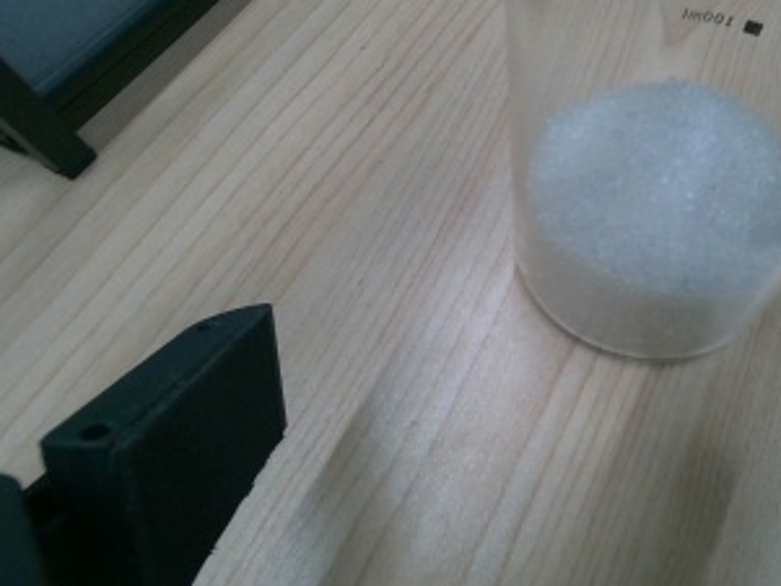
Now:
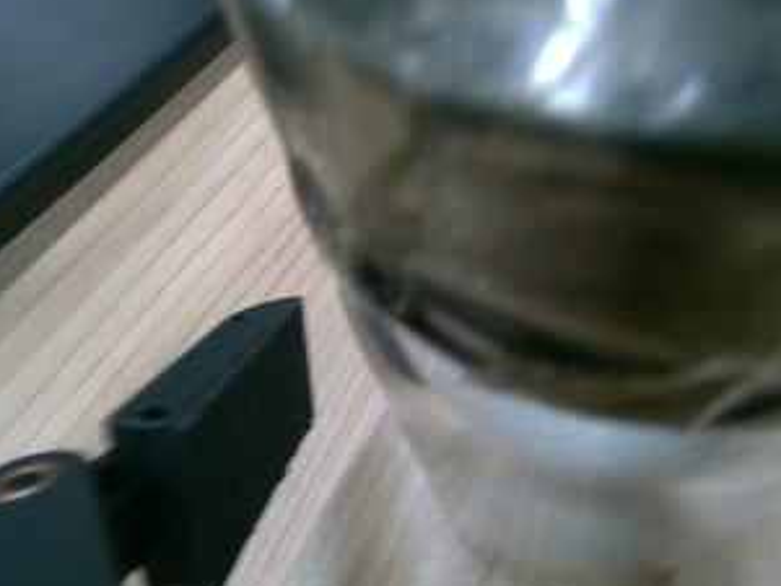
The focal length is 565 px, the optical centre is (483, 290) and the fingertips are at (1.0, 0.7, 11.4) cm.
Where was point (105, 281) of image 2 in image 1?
[212, 121]
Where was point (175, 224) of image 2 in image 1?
[272, 73]
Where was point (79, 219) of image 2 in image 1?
[184, 70]
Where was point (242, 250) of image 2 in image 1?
[335, 96]
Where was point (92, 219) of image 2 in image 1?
[196, 68]
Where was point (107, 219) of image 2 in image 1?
[210, 69]
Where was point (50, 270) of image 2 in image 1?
[164, 112]
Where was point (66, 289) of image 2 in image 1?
[179, 127]
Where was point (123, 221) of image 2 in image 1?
[224, 71]
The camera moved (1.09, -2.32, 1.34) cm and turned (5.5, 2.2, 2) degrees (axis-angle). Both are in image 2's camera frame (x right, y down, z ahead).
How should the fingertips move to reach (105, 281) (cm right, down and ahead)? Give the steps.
Same point in image 1: (212, 121)
Lens distortion: small
Corrected for the turn = (212, 121) rotated by (-5.5, -2.2, -2) degrees = (187, 186)
Disparity in y = 186 - 281 = -95 px
Pixels from centre = 186 - 290 = -104 px
Depth = (focal length × move down - pixels from centre × move ahead) / disparity = (565 × (-2.32) - (-104) × 1.34) / (-95) = (-1310.8 - (-139.36)) / (-95) = -1171.44 / (-95) = 12.3 cm
Right of the camera = (x - centre x) × depth / focal length = (105 - 483) × 12.3 / 565 = -8.2 cm
Down from the camera = (y - centre y) × depth / focal length = (281 - 290) × 12.3 / 565 = -0.2 cm
From the fingertips = (right, down, depth) - fingertips = (-8.2, -0.2, 12.3) - (1.0, 0.7, 11.4) = (-9.2, -0.9, 0.9) cm
Would closing now pinch that exact spot? no
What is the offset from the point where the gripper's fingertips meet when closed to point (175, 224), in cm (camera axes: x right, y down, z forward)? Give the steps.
Same point in image 1: (272, 73)
Lens distortion: small
Corrected for the turn = (272, 73) rotated by (-5.5, -2.2, -2) degrees = (247, 138)
Disparity in y = 138 - 224 = -86 px
Pixels from centre = 138 - 290 = -152 px
Depth = (focal length × move down - pixels from centre × move ahead) / disparity = (565 × (-2.32) - (-152) × 1.34) / (-86) = (-1310.8 - (-203.68)) / (-86) = -1107.12 / (-86) = 12.9 cm
Right of the camera = (x - centre x) × depth / focal length = (175 - 483) × 12.9 / 565 = -7.0 cm
Down from the camera = (y - centre y) × depth / focal length = (224 - 290) × 12.9 / 565 = -1.5 cm
From the fingertips = (right, down, depth) - fingertips = (-7.0, -1.5, 12.9) - (1.0, 0.7, 11.4) = (-8.0, -2.2, 1.5) cm
Would closing now pinch that exact spot? no
